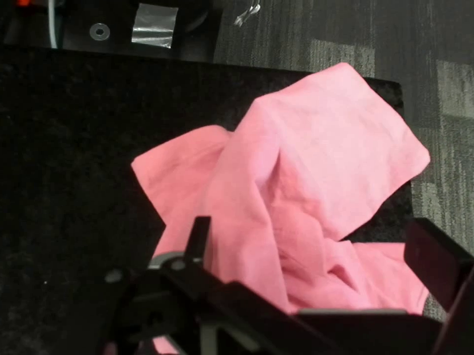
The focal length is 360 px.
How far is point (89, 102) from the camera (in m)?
0.25
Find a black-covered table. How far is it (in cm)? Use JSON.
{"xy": [47, 173], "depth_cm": 23.8}
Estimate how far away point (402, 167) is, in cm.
26.2
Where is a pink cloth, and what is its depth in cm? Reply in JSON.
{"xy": [304, 182], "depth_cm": 23.1}
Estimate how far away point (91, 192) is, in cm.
23.8
